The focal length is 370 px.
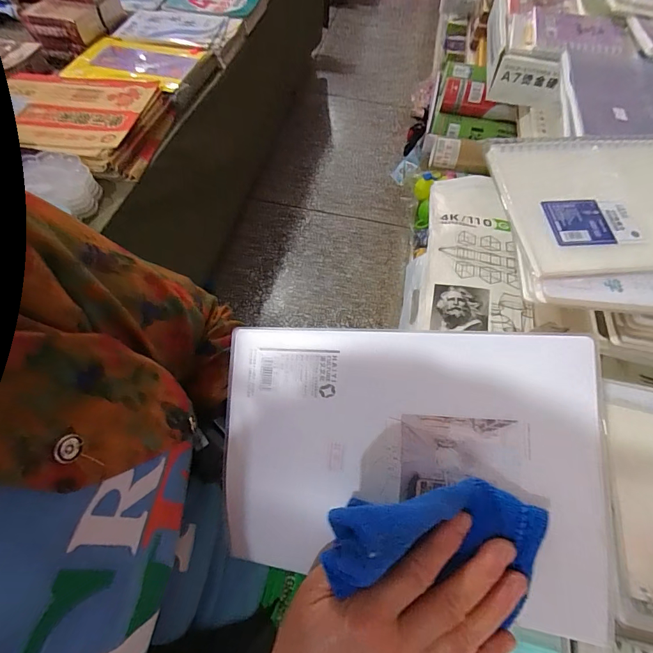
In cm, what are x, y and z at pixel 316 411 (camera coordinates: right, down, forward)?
(-0.7, 6.3, 28.0)

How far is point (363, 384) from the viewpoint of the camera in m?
0.275

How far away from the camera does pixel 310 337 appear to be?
28.8cm

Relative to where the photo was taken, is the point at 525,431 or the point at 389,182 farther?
the point at 389,182

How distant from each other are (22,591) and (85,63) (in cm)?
116.4

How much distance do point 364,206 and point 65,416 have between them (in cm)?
143.9

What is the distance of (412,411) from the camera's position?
10.43 inches

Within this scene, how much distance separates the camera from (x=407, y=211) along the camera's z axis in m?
1.428

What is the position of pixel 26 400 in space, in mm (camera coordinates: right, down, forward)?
(-152, 37, 189)

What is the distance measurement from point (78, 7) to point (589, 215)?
50.60 inches

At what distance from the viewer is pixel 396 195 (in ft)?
4.877

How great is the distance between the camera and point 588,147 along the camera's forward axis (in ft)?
1.150

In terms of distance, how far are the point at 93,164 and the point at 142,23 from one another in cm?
57.8

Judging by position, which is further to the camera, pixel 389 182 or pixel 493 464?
pixel 389 182

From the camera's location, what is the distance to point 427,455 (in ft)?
0.846

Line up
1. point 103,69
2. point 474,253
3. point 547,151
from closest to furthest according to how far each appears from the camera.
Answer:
point 547,151 → point 474,253 → point 103,69

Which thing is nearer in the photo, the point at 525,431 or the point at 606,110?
the point at 525,431

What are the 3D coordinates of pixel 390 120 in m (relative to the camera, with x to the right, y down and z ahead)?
(0.299, -0.960, 1.739)

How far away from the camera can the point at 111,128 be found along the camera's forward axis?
30.30 inches

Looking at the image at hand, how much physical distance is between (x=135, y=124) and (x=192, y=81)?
0.712 ft

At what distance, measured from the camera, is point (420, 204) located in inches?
45.63

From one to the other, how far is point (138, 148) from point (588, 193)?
80.5 cm

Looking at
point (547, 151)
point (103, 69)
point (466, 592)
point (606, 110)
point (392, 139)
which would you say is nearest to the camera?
point (466, 592)
